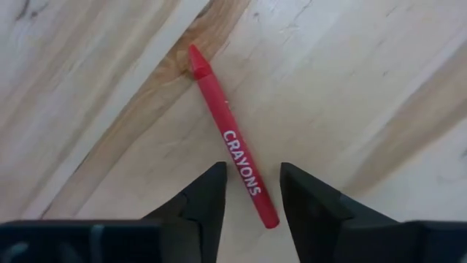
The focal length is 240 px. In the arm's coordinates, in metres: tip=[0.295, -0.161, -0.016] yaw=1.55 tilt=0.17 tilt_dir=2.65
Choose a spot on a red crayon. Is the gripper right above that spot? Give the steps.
Red crayon: at (233, 135)
Going straight down, the gripper lands at: (256, 174)
Error right in the image ~ -0.010 m
Error up in the image ~ 0.020 m
Image right, in the arm's axes = (cos(yaw), sin(yaw)) = (cos(1.55), sin(1.55)) = (0.021, 1.000)
Image up, in the arm's axes = (-sin(yaw), cos(yaw)) = (-1.000, 0.021)
Move = error right * image right + error up * image up = -0.010 * (0.021, 1.000) + 0.020 * (-1.000, 0.021) = (-0.020, -0.010) m
New position = tip + move = (0.295, -0.161) + (-0.020, -0.010) = (0.275, -0.171) m
Distance to move = sqrt((-0.020)**2 + (-0.010)**2) = 0.022 m
Lined up (within 0.02 m)? 0.022 >= 0.02, so no
